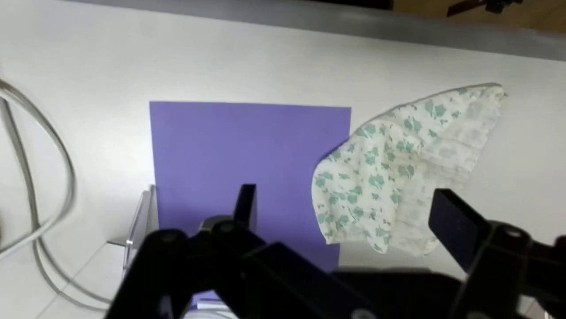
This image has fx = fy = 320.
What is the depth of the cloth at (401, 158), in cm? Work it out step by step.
True size ≈ 17.2 cm
Opposite edges: (352, 134), (462, 188)
Size in pixels = √((462 - 352)² + (188 - 134)²) = 123 px
Depth = focal length · true size / size in pixels = 320 · 17.2 / 123 = 44.7 cm
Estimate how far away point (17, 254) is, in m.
0.46
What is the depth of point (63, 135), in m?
0.42
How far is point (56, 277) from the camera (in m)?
0.47
